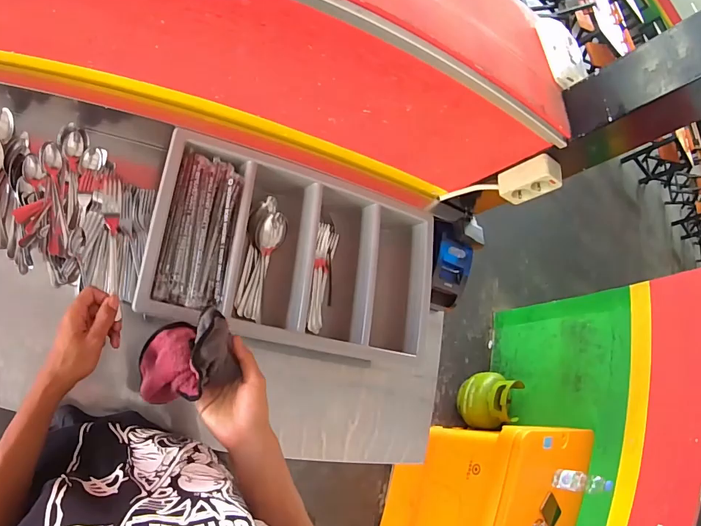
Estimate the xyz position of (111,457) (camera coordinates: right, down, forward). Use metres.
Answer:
(-0.243, 0.213, 0.398)

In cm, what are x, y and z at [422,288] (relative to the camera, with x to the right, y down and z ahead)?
(13.3, 4.6, 81.3)

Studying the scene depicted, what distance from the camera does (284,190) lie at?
750 mm

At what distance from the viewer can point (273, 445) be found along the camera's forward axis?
479mm

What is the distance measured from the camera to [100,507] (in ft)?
0.98

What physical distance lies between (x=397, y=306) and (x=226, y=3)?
580 mm

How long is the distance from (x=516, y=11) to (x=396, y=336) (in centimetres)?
63.3

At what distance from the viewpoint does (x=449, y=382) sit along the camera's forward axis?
6.690ft

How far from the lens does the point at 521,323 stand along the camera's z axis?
215.6 cm

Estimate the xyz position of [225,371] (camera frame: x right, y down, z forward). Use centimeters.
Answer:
(-13.9, 12.4, 48.9)

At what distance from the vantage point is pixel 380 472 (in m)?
1.76

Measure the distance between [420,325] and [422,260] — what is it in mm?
118

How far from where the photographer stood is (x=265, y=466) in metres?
0.46

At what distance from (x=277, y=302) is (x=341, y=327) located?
123mm

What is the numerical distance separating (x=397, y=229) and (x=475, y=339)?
60.21 inches

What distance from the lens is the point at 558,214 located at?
2810 millimetres

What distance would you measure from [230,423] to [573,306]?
1964 mm

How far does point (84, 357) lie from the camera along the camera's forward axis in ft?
1.37
